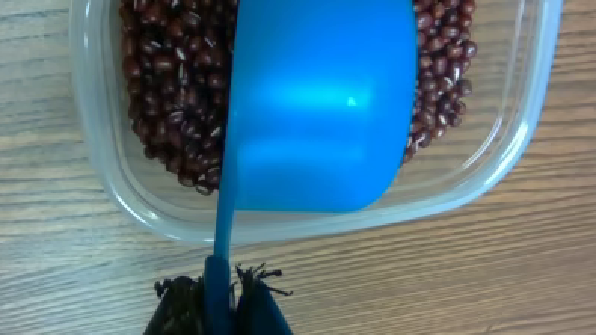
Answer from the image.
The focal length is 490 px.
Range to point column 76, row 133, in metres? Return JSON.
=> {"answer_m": 0.210}
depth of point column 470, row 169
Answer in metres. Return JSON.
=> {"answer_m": 0.292}
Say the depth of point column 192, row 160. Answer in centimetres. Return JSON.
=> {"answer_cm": 18.5}
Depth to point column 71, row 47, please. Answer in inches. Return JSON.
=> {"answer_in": 7.6}
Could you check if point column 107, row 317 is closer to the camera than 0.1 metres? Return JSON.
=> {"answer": false}
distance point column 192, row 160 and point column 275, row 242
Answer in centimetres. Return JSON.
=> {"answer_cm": 10.1}
